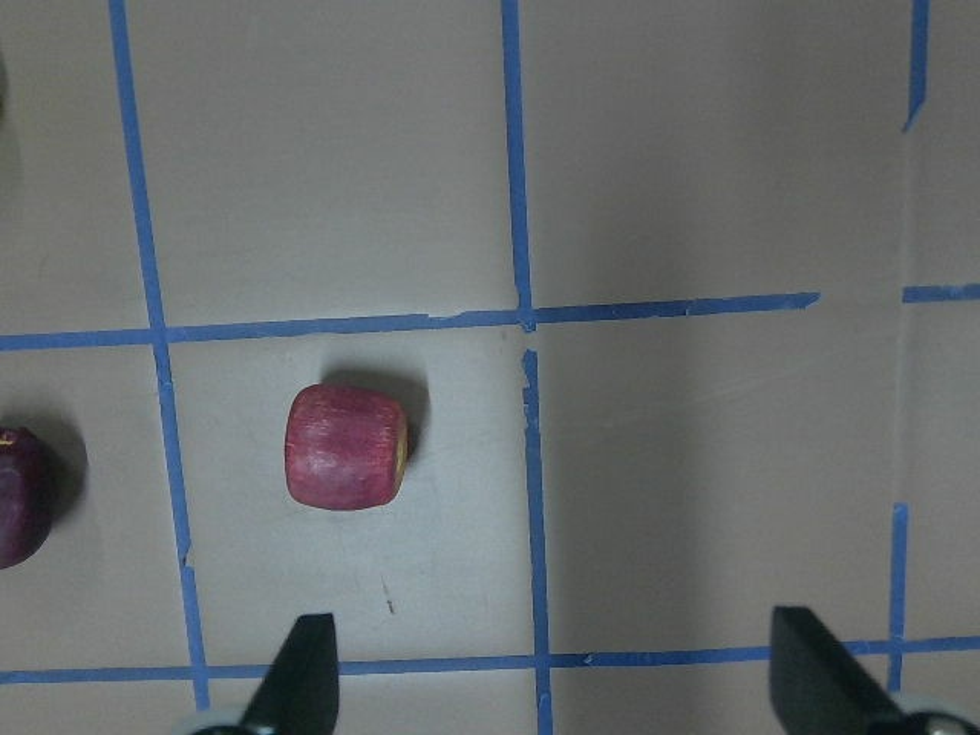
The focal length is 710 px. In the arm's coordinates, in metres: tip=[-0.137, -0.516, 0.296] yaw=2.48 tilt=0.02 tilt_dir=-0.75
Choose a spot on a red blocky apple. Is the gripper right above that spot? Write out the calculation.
Red blocky apple: at (345, 429)
Spot straight below the gripper: (526, 406)
Gap right in the image ≈ -0.105 m
Gap up in the image ≈ -0.002 m
Image right, in the arm's axes = (cos(yaw), sin(yaw)) = (cos(2.48), sin(2.48)) = (-0.789, 0.614)
Image up, in the arm's axes = (-sin(yaw), cos(yaw)) = (-0.614, -0.789)
Move = gap right × image right + gap up × image up = -0.105 × (-0.789, 0.614) + (-0.002) × (-0.614, -0.789) = (0.084, -0.063) m
Target = tip + move = (-0.137, -0.516) + (0.084, -0.063) = (-0.053, -0.579) m
Distance to move = √(0.084² + (-0.063)²) = 0.105 m
Lined up (within 0.02 m)? 0.105 ≥ 0.02, so no
